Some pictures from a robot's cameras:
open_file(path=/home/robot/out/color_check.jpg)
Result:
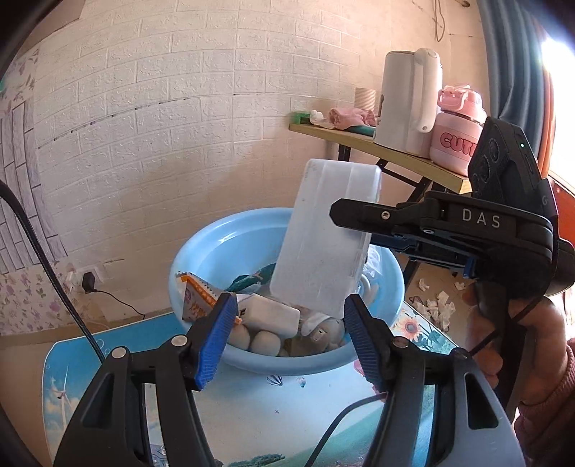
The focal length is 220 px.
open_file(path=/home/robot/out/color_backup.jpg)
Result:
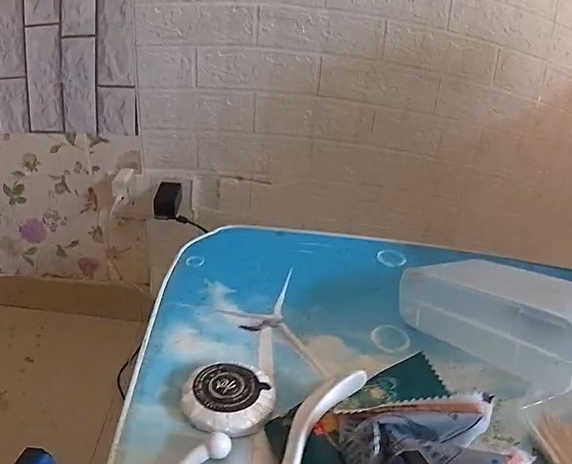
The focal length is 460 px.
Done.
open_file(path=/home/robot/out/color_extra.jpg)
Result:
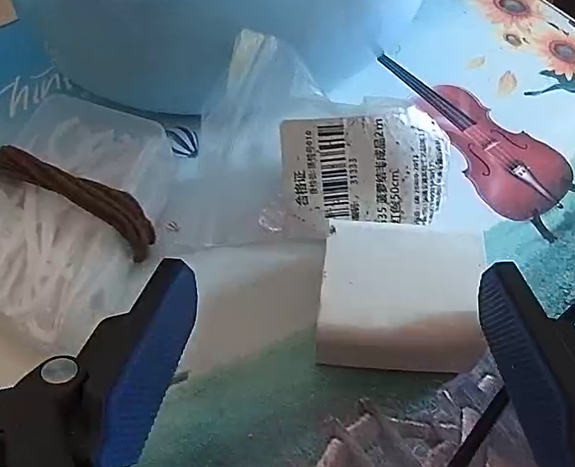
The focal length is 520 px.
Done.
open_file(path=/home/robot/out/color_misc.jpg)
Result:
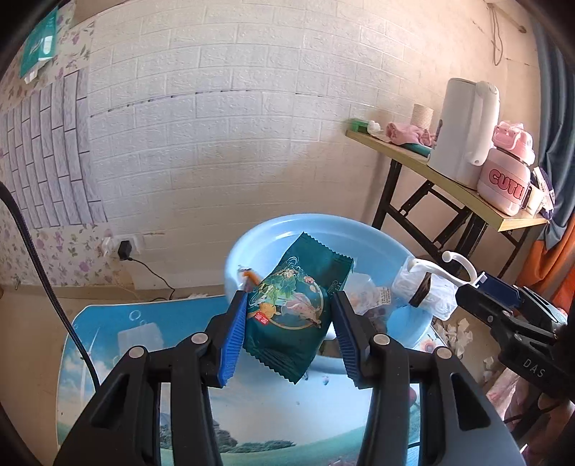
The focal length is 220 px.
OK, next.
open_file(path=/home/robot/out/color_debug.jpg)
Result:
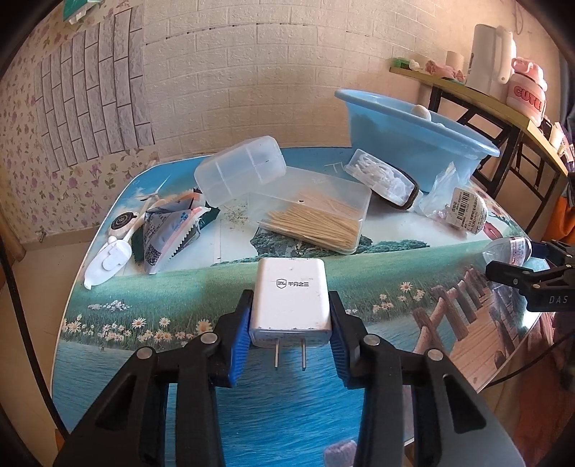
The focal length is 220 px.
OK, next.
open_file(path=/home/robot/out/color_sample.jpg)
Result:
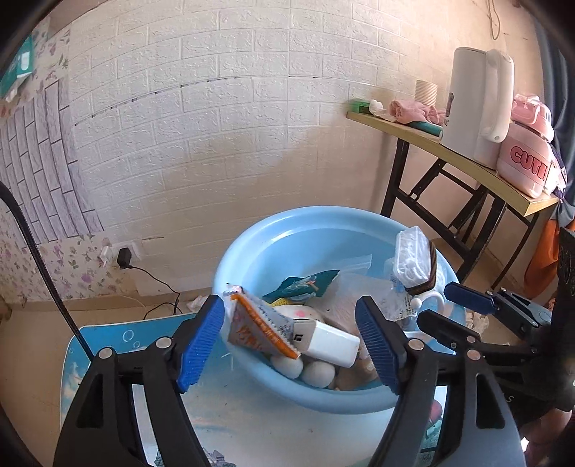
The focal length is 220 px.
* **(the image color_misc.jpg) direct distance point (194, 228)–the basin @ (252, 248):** 554 millimeters
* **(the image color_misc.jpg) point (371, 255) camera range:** 328 millimeters
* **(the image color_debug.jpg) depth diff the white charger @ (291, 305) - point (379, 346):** 30 millimeters
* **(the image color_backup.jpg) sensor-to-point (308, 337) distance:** 222 millimeters
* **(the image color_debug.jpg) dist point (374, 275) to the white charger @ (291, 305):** 75 millimeters
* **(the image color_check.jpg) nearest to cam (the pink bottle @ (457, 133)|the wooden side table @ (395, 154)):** the pink bottle
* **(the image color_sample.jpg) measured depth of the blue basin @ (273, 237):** 269 millimeters
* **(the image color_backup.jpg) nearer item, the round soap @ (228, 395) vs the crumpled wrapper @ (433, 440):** the crumpled wrapper
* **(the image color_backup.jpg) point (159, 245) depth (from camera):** 887 millimeters
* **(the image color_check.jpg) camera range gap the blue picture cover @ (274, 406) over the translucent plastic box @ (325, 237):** 33 millimeters
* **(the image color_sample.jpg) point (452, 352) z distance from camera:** 125 millimeters
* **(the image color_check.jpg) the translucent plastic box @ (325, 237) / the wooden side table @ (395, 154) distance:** 323 millimeters
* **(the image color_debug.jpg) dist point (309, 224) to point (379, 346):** 111 millimeters
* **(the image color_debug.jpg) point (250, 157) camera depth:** 135 millimeters
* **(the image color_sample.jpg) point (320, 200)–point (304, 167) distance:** 148 millimeters
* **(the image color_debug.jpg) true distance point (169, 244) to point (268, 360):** 94 millimeters
